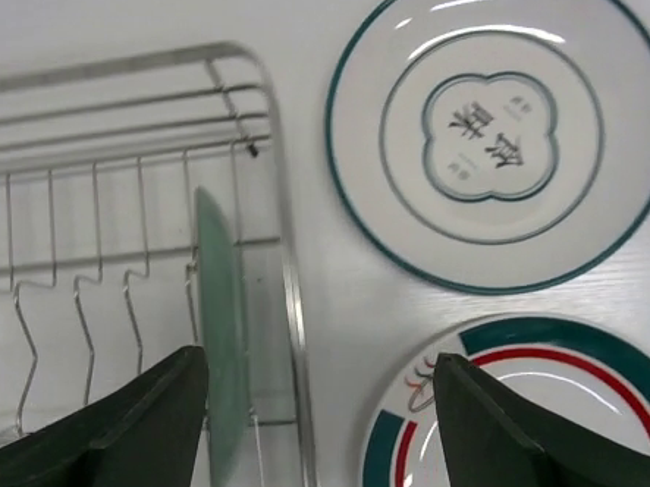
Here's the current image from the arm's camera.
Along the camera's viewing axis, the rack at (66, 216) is 15 inches out.
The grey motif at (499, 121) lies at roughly 14 inches from the camera.
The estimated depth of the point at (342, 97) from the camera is 15 inches.
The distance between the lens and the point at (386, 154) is 14 inches.
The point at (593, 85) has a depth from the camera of 14 inches.
